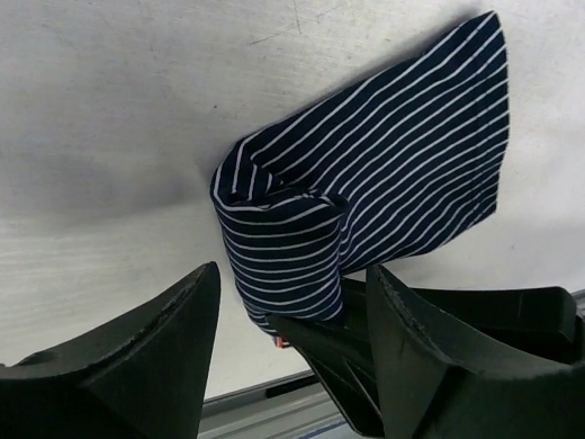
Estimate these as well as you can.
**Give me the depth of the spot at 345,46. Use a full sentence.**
The z-distance from the camera to the spot at 345,46 is 16.7 cm.

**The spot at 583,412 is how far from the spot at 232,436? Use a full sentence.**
The Euclidean distance from the spot at 232,436 to the spot at 583,412 measures 31.9 cm.

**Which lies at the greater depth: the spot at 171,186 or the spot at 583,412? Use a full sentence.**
Between the spot at 171,186 and the spot at 583,412, the one lying at greater depth is the spot at 171,186.

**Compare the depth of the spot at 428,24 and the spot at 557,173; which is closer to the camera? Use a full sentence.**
Between the spot at 428,24 and the spot at 557,173, the one more in the foreground is the spot at 428,24.

